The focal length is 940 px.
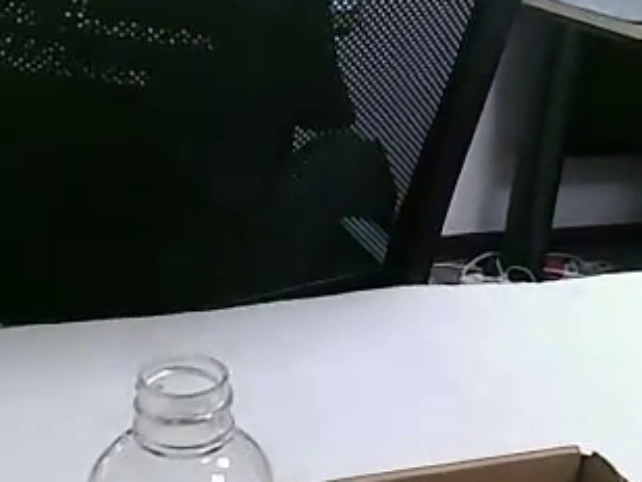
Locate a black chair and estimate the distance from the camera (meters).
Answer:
(77,71), 0.533 meters

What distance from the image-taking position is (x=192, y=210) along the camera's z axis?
622mm

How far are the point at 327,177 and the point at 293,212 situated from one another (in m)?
0.034

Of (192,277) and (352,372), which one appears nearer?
(352,372)

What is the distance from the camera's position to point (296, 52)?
22.56 inches

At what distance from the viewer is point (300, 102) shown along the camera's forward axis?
0.603 meters

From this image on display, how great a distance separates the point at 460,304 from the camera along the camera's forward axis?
0.471 metres

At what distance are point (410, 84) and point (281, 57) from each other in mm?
106

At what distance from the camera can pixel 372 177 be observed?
68.7 centimetres

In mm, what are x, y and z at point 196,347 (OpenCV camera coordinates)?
(-57, 49, 426)

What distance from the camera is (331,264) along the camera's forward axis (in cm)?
71.6

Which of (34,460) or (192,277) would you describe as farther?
(192,277)

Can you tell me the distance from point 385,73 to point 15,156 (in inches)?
9.25

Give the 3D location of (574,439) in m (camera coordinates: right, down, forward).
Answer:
(0.099, 0.077, 0.359)

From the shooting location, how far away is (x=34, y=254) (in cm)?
59.8

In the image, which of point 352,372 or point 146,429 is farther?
point 352,372

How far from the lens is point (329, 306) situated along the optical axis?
1.538 feet

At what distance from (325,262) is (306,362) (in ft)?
0.979
